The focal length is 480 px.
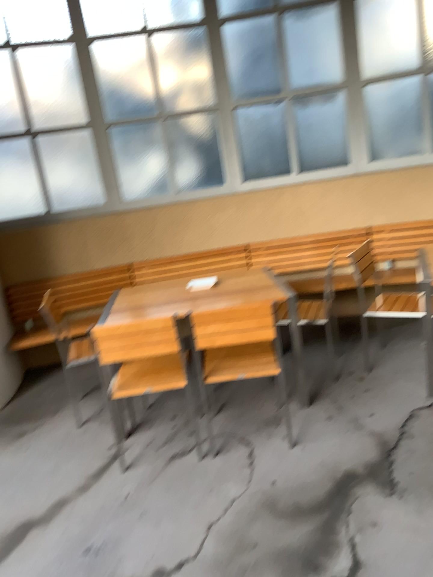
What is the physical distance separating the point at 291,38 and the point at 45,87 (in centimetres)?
215

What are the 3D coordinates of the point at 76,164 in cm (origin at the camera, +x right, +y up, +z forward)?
(-124, 105, 426)

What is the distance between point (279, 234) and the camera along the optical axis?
4.37 metres

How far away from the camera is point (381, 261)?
166 inches

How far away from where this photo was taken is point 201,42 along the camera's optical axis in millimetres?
4172

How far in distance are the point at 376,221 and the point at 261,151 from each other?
3.98 ft

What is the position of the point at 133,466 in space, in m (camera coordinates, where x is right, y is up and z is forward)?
(-0.46, -1.02, 2.65)

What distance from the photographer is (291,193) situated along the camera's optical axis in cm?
434

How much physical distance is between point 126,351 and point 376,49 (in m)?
3.36

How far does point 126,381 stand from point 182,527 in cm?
84

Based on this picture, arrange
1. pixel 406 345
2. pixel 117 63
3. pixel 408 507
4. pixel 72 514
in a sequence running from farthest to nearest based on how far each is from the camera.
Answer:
1. pixel 117 63
2. pixel 406 345
3. pixel 72 514
4. pixel 408 507

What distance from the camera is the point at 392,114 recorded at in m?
4.16

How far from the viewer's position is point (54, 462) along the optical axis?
2.81 meters

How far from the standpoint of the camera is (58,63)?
4.07 metres

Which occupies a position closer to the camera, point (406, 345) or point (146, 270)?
point (406, 345)

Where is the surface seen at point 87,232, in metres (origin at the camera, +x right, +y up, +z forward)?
(-1.13, 0.44, 4.24)

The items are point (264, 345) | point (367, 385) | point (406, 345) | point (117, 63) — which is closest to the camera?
point (264, 345)

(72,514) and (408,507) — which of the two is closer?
(408,507)

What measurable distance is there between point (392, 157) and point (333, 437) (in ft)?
8.86

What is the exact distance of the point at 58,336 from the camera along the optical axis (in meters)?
4.05

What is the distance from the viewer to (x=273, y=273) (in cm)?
432

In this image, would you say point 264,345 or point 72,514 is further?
point 264,345

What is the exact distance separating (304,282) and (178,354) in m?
1.89
